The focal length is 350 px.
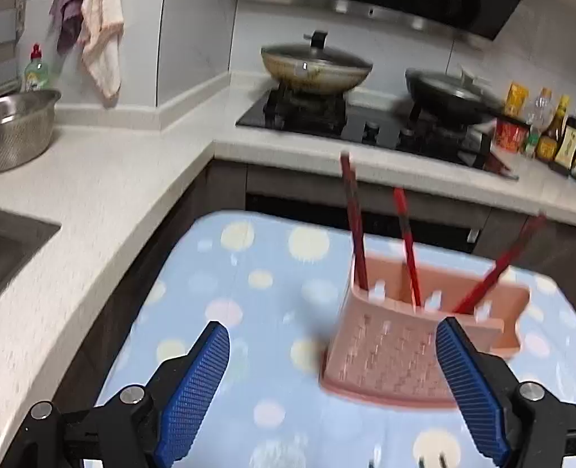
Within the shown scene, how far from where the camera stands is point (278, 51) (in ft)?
2.773

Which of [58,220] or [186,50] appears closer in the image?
[58,220]

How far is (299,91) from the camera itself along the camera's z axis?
3.057ft

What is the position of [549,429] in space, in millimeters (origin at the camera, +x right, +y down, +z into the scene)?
(56, 44, 51)

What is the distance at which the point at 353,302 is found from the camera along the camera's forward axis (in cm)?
26.8

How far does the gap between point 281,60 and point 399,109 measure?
0.549m

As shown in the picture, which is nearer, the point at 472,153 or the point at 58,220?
the point at 58,220

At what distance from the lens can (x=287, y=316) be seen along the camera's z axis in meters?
0.416

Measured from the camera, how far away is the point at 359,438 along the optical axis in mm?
293

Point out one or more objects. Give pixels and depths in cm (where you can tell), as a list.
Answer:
- pink slotted utensil holder [403, 349]: 27.8 cm
- metal bowl [8, 134]
- blue dotted tablecloth [245, 315]: 41.0 cm

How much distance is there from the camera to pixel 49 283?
32.6cm

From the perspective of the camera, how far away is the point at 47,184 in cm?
49.7

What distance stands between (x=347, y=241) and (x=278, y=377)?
257mm

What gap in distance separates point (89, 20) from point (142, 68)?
0.175 meters

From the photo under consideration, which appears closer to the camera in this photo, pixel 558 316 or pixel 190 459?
pixel 190 459

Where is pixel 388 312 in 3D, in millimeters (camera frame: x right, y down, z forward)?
(77, 61, 256)

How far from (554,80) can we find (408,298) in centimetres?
135.6

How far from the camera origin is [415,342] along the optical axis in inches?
10.66
